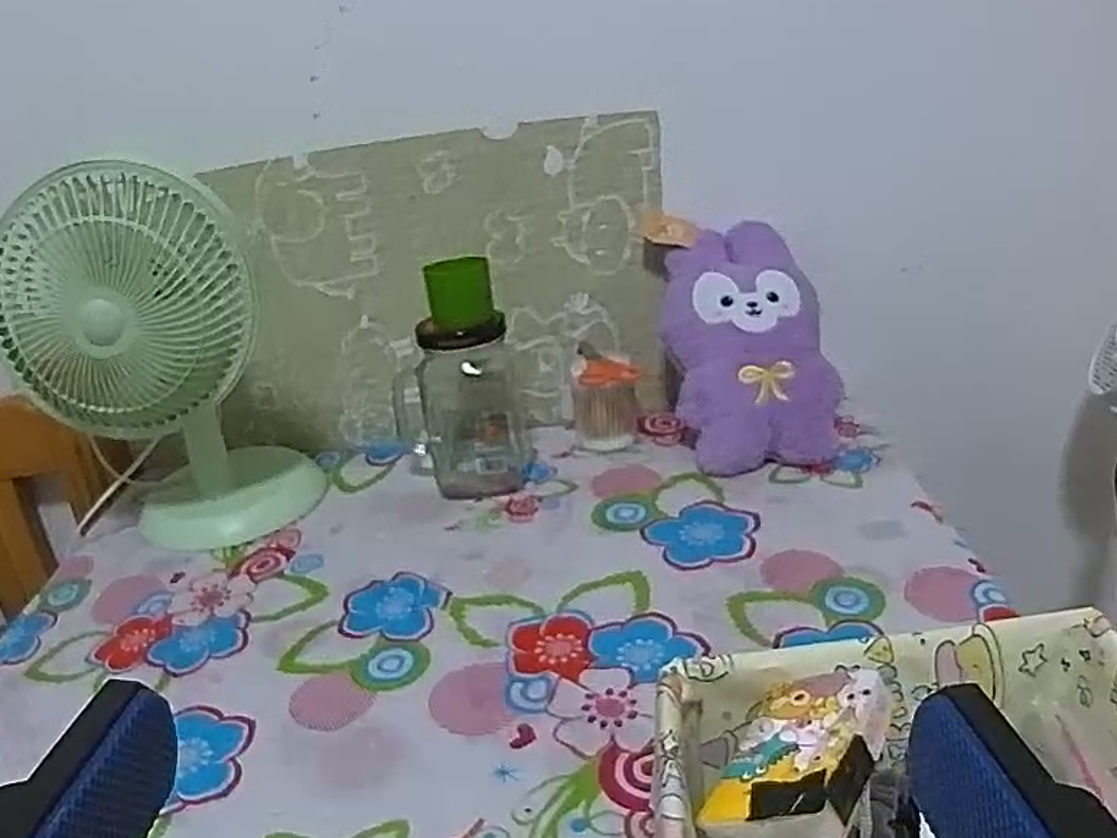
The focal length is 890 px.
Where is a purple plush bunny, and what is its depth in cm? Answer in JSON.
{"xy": [759, 395], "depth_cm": 68.3}
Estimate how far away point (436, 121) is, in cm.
74.1
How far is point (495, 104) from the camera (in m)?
0.735
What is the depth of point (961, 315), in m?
0.806
